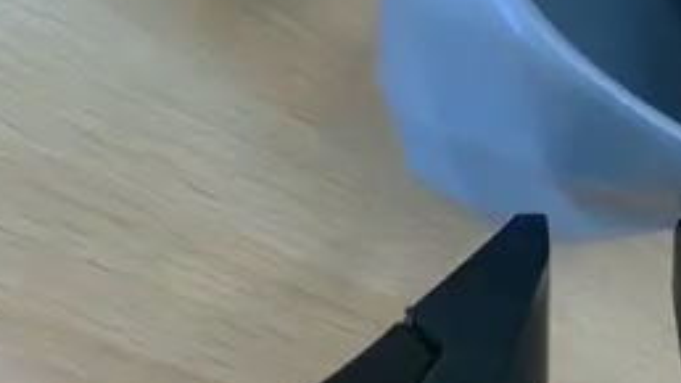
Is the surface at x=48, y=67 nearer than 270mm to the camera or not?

yes

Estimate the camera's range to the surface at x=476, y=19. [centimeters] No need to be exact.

8

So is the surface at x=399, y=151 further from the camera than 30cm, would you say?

no

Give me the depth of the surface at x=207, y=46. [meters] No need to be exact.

0.17

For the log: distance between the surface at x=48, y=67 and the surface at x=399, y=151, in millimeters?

66

